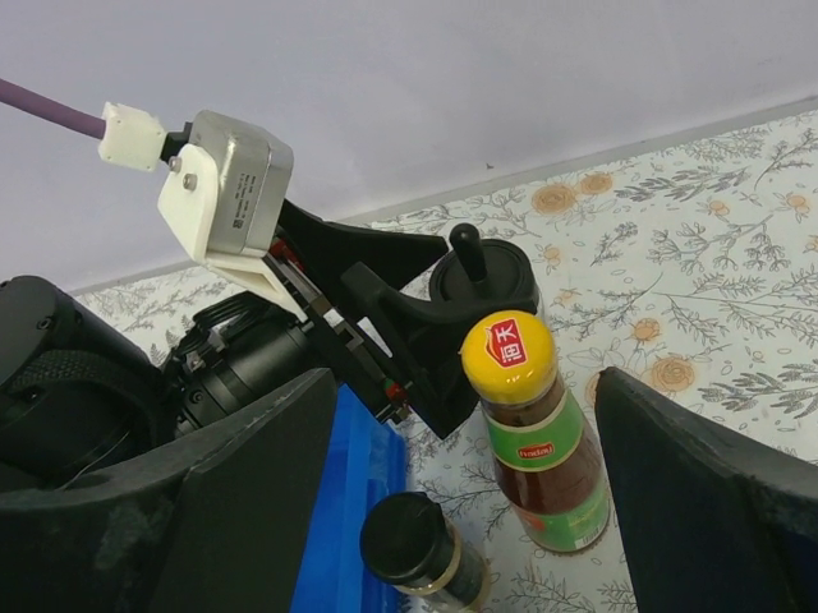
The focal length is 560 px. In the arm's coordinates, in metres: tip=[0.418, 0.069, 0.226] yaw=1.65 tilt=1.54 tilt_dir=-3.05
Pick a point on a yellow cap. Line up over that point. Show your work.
Yellow cap: at (506, 351)
Spot straight below the gripper: (566, 575)
Error right in the image ≈ 0.006 m (as if seen from straight overhead; perspective puts the point's pixel left of the landing spot)
Error up in the image ≈ 0.029 m
Image right, in the arm's axes = (cos(yaw), sin(yaw)) = (cos(1.65), sin(1.65)) = (-0.079, 0.997)
Image up, in the arm's axes = (-sin(yaw), cos(yaw)) = (-0.997, -0.079)
Move = error right · image right + error up · image up = 0.006 · (-0.079, 0.997) + 0.029 · (-0.997, -0.079) = (-0.029, 0.004) m
Target = tip + move = (0.418, 0.069) + (-0.029, 0.004) = (0.389, 0.073) m
Distance to move = √((-0.029)² + 0.004²) = 0.029 m
Lined up to begin with (within 0.02 m)? 0.029 ≥ 0.02, so no
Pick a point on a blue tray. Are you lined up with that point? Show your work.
Blue tray: at (363, 475)
Spot straight below the gripper: (566, 575)
Error right in the image ≈ -0.093 m
Error up in the image ≈ 0.037 m
Image right, in the arm's axes = (cos(yaw), sin(yaw)) = (cos(1.65), sin(1.65)) = (-0.079, 0.997)
Image up, in the arm's axes = (-sin(yaw), cos(yaw)) = (-0.997, -0.079)
Move = error right · image right + error up · image up = -0.093 · (-0.079, 0.997) + 0.037 · (-0.997, -0.079) = (-0.030, -0.096) m
Target = tip + move = (0.418, 0.069) + (-0.030, -0.096) = (0.388, -0.027) m
Distance to move = √((-0.030)² + (-0.096)²) = 0.101 m
Lined up (within 0.02 m)? 0.101 ≥ 0.02, so no
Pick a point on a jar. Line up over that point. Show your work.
Jar: at (548, 459)
Spot straight below the gripper: (566, 575)
Error right in the image ≈ 0.011 m (as if seen from straight overhead; perspective puts the point's pixel left of the landing spot)
Error up in the image ≈ 0.014 m
Image right, in the arm's axes = (cos(yaw), sin(yaw)) = (cos(1.65), sin(1.65)) = (-0.079, 0.997)
Image up, in the arm's axes = (-sin(yaw), cos(yaw)) = (-0.997, -0.079)
Move = error right · image right + error up · image up = 0.011 · (-0.079, 0.997) + 0.014 · (-0.997, -0.079) = (-0.015, 0.010) m
Target = tip + move = (0.418, 0.069) + (-0.015, 0.010) = (0.403, 0.079) m
Distance to move = √((-0.015)² + 0.010²) = 0.018 m
Lined up to begin with (within 0.02 m)? 0.018 < 0.02, so yes
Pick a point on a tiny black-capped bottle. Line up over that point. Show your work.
Tiny black-capped bottle: at (421, 558)
Spot straight below the gripper: (566, 575)
Error right in the image ≈ -0.051 m
Error up in the image ≈ -0.014 m (as if seen from straight overhead; perspective puts the point's pixel above the landing spot)
Image right, in the arm's axes = (cos(yaw), sin(yaw)) = (cos(1.65), sin(1.65)) = (-0.079, 0.997)
Image up, in the arm's axes = (-sin(yaw), cos(yaw)) = (-0.997, -0.079)
Move = error right · image right + error up · image up = -0.051 · (-0.079, 0.997) + (-0.014) · (-0.997, -0.079) = (0.018, -0.050) m
Target = tip + move = (0.418, 0.069) + (0.018, -0.050) = (0.436, 0.019) m
Distance to move = √(0.018² + (-0.050)²) = 0.053 m
Lined up to begin with (within 0.02 m)? 0.053 ≥ 0.02, so no
